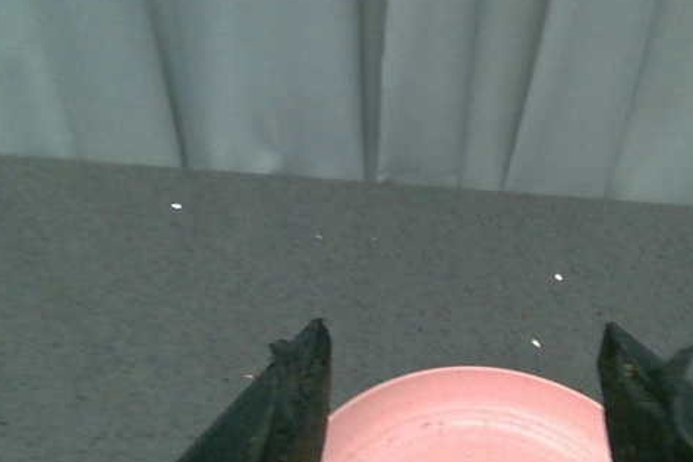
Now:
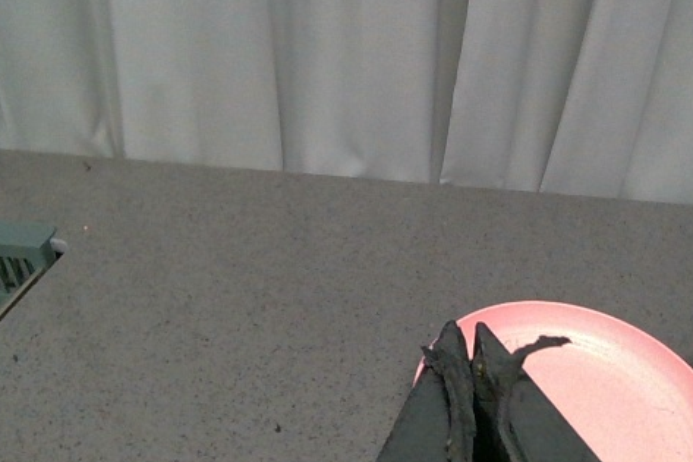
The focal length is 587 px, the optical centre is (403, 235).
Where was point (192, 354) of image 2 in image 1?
out of view
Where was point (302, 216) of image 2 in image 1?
[189, 229]
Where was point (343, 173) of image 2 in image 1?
[257, 170]
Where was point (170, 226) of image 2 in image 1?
[12, 246]
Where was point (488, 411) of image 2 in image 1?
on the gripper
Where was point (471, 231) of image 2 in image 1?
[405, 248]
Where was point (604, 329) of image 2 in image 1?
[565, 408]
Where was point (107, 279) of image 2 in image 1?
out of view
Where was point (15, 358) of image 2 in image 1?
out of view
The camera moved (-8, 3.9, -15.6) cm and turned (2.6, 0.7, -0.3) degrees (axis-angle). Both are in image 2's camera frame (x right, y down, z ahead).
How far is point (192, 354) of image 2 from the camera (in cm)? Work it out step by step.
Match in image 1: out of view, so can't triangulate
Estimated depth ≈ 48.3 cm
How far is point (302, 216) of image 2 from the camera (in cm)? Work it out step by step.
Match in image 1: (189, 229)
Lens distortion: small
With the camera's turn undone = (189, 229) rotated by (-2.6, -0.7, 0.3) degrees = (181, 255)
Shift in x = 181 − 302 = -121 px
Pixels from centre = 181 − 403 = -222 px
Depth = (focal length × move right − pixels from centre × move ahead) ÷ shift = (587 × (-8) − (-222) × (-15.6)) ÷ (-121) = (-4696 − 3463.2) ÷ (-121) = -8159.2 ÷ (-121) = 67.4 cm
